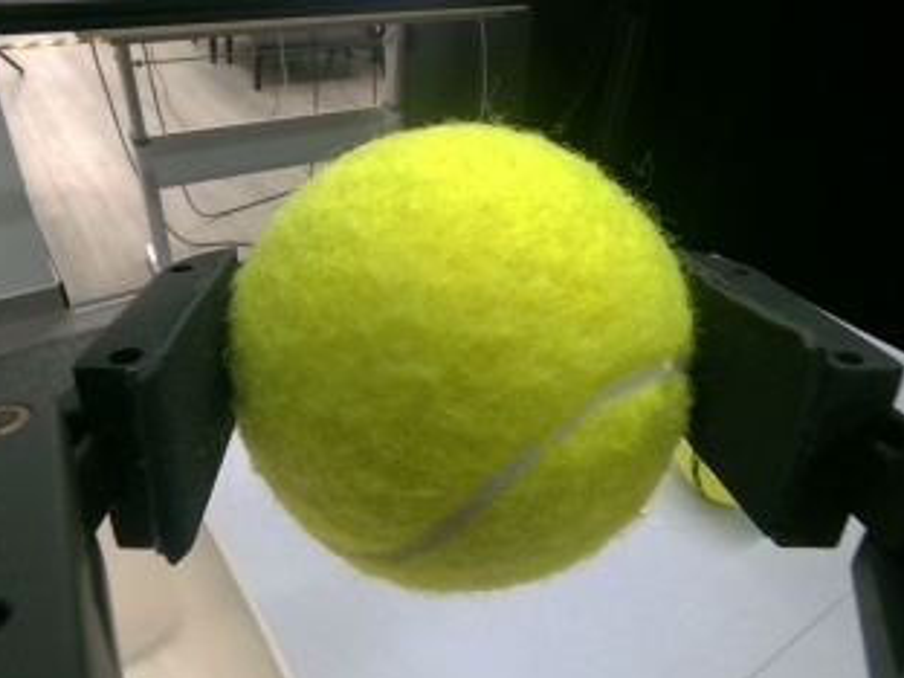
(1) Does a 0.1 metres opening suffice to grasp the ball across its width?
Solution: Yes
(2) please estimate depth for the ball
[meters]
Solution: 0.077 metres
